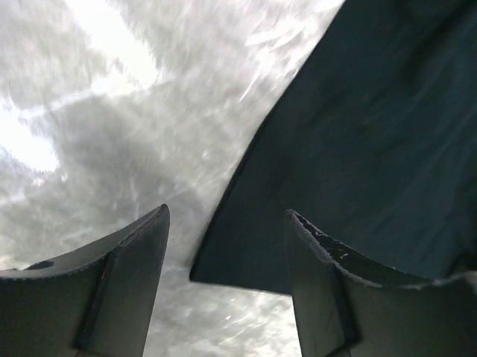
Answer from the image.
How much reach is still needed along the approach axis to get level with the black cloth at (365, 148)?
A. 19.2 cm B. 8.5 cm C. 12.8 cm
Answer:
B. 8.5 cm
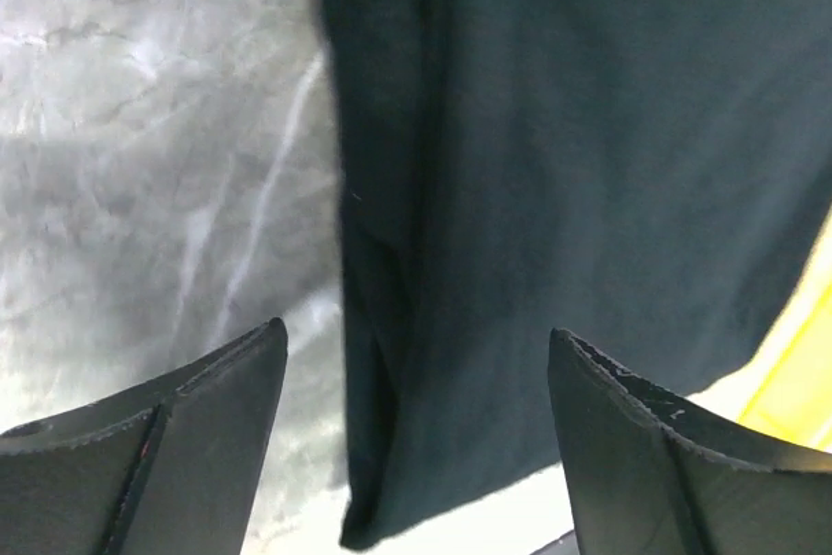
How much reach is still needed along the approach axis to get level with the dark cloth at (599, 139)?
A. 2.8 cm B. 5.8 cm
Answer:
B. 5.8 cm
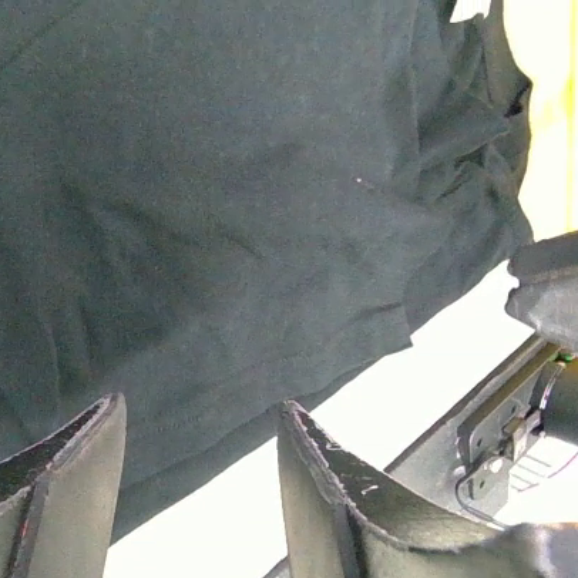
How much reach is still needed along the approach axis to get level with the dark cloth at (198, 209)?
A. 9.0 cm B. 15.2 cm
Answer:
A. 9.0 cm
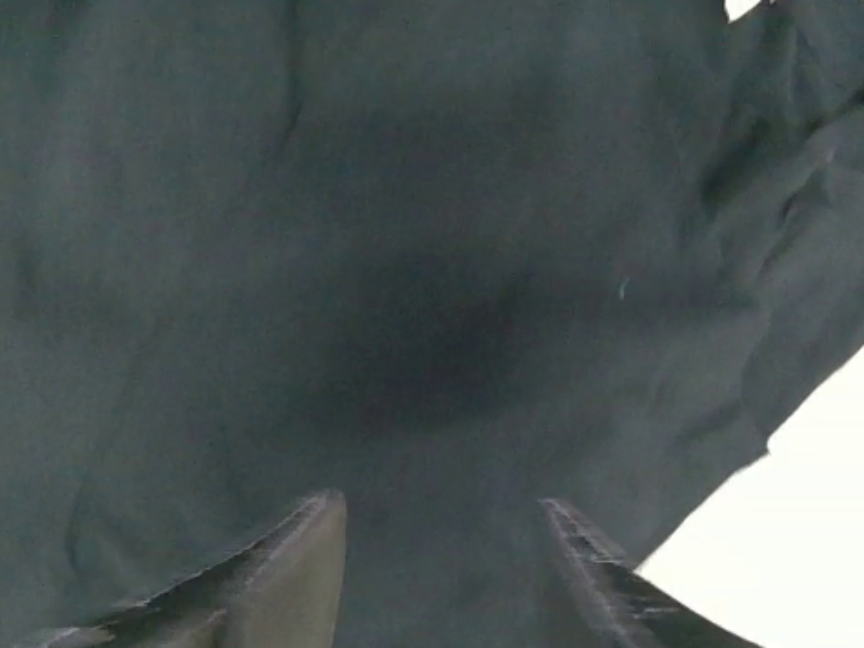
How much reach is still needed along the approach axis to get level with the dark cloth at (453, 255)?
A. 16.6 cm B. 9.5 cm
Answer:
B. 9.5 cm
